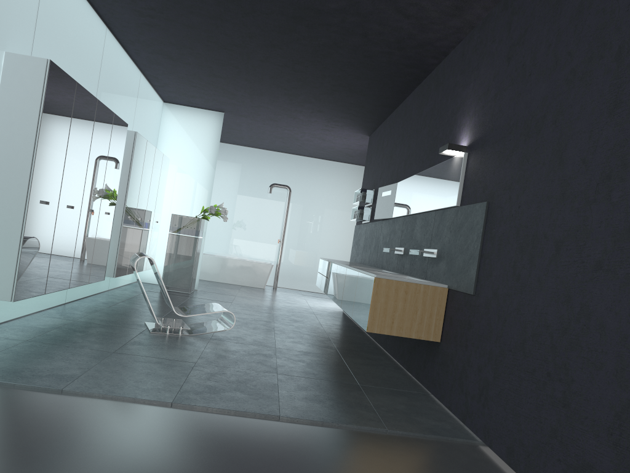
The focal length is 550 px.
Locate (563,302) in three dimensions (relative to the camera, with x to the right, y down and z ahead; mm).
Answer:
(1492, 322, 3270)

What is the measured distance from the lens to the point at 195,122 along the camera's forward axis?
37.4ft

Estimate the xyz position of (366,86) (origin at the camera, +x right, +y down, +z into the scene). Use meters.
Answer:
(0.78, -2.45, 8.27)

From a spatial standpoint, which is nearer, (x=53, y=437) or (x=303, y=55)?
(x=53, y=437)

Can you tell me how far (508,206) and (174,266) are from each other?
25.2 feet

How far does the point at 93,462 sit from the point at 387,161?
290 inches

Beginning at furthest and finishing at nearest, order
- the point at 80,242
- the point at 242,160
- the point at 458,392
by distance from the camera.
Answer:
the point at 242,160, the point at 80,242, the point at 458,392

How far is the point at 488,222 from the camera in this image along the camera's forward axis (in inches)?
181

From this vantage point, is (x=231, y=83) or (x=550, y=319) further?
(x=231, y=83)

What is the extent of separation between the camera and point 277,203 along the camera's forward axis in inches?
606

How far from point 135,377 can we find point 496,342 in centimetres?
284

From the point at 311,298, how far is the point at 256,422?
9791mm

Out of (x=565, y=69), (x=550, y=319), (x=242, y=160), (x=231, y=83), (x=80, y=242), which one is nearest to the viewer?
(x=550, y=319)

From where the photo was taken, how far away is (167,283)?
34.8ft

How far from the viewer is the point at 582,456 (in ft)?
9.42

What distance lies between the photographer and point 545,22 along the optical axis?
13.4 ft

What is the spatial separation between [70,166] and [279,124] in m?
6.56

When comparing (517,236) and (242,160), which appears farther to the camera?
(242,160)

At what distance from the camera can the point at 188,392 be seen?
4.22 m

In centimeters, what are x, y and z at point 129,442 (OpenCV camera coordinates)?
(-107, 112, 314)

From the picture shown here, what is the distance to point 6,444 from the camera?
9.42ft

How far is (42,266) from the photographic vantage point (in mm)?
5447

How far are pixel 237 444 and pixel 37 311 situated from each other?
166 inches
